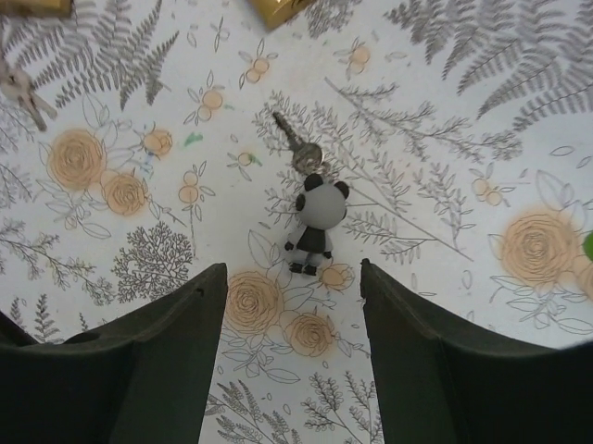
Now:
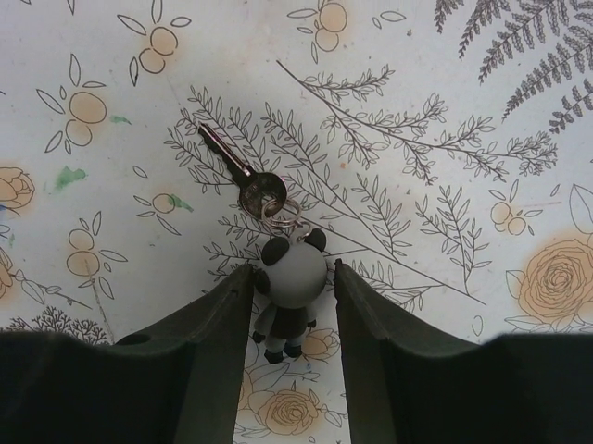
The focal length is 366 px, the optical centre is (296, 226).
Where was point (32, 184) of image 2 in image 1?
[172, 141]
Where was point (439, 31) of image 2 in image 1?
[429, 64]
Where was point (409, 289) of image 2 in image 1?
[409, 239]
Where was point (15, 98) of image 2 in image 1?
[175, 93]
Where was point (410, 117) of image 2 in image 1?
[410, 115]
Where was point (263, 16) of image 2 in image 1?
[319, 53]
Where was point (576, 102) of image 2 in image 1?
[532, 111]
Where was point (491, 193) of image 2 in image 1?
[471, 171]
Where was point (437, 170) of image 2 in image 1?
[429, 151]
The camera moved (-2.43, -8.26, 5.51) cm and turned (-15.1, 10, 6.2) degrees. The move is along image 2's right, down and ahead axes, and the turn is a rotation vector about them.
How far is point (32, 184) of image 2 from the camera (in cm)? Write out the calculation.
Match in image 1: (172, 141)
Lens distortion: small
Corrected for the turn = (172, 141) rotated by (15.1, -10, -6.2) degrees = (61, 38)
Shift in y = 38 − 184 = -146 px
Pixels from centre = 38 − 226 = -188 px
Depth = (focal length × move down − pixels from centre × move ahead) / shift = (366 × (-8.26) − (-188) × 5.51) / (-146) = (-3023.16 − (-1035.88)) / (-146) = -1987.28 / (-146) = 13.6 cm
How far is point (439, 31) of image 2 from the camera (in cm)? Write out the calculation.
Match in image 1: (429, 64)
Lens distortion: small
Corrected for the turn = (429, 64) rotated by (15.1, -10, -6.2) degrees = (351, -71)
Shift in y = -71 − 31 = -102 px
Pixels from centre = -71 − 226 = -297 px
Depth = (focal length × move down − pixels from centre × move ahead) / shift = (366 × (-8.26) − (-297) × 5.51) / (-102) = (-3023.16 − (-1636.47)) / (-102) = -1386.69 / (-102) = 13.6 cm
